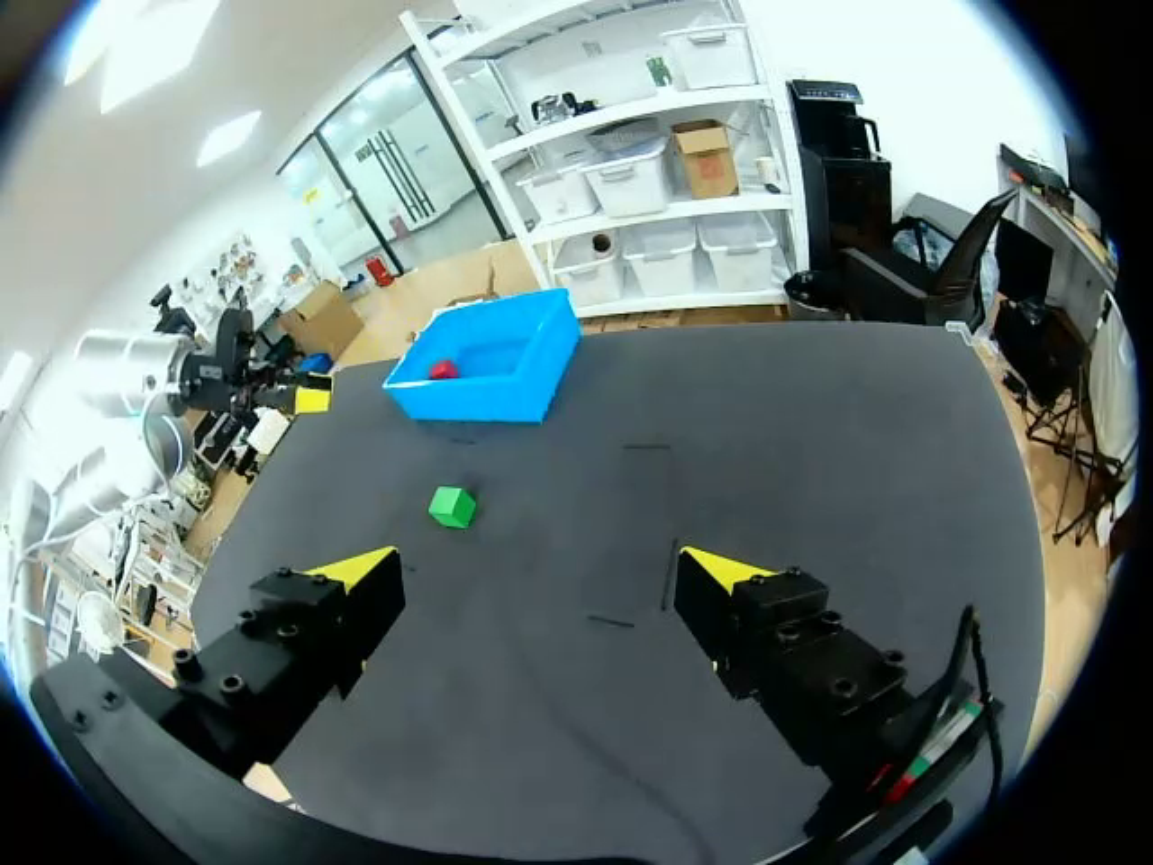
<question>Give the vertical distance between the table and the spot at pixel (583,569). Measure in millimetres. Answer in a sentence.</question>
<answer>Its height is 0 mm.</answer>
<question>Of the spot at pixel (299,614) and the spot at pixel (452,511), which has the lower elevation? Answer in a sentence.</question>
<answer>It's the spot at pixel (452,511).</answer>
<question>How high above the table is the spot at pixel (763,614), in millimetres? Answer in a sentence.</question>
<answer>It's 192 mm up.</answer>
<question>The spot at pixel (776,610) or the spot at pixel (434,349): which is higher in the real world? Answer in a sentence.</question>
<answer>The spot at pixel (776,610) is higher.</answer>
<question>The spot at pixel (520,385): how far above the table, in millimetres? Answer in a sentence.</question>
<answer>It's 58 mm up.</answer>
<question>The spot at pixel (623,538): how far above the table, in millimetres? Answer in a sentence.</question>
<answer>It's 0 mm up.</answer>
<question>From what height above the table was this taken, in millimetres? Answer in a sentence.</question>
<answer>The camera is at 276 mm.</answer>
